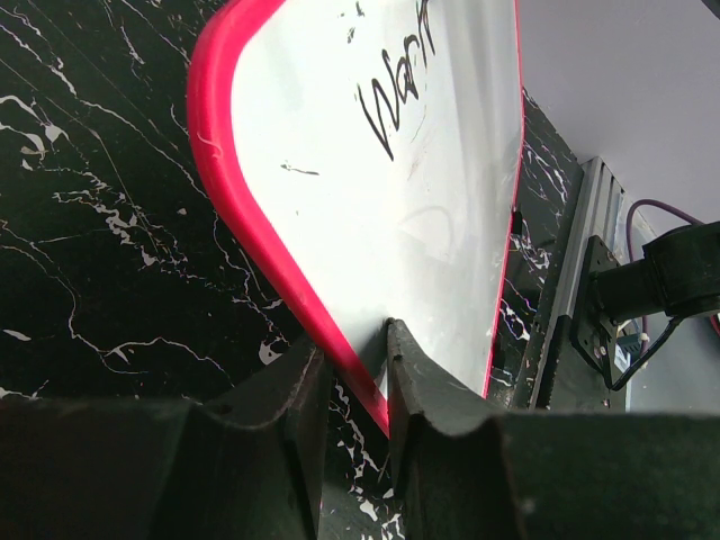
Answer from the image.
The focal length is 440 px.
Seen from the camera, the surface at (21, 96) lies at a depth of 0.226 metres.
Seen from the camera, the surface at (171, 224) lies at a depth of 0.251 metres.
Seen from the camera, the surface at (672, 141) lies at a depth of 0.663 metres.
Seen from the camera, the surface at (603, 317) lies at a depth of 0.499 metres.
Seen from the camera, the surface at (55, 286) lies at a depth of 0.206 metres.
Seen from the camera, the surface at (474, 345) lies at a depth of 0.299 metres.
